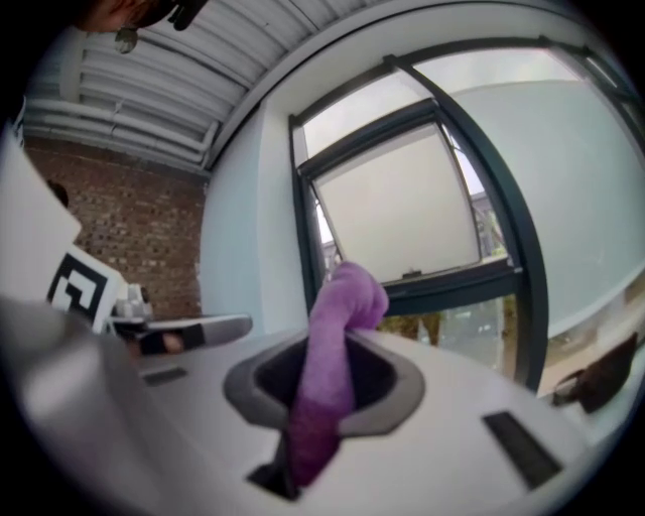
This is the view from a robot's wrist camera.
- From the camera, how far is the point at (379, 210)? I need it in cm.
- 76.9 centimetres
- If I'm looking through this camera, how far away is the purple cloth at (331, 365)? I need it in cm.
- 7.9 centimetres
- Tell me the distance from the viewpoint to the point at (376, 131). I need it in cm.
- 57.8 centimetres
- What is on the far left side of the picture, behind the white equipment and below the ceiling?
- It is a brick wall.
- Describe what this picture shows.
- A fisheye wrist-camera view shows a soft purple item, which looks like fabric, at an opening in a pale gripper body, with large dark-framed windows, a brick wall and a white corrugated ceiling in the background.
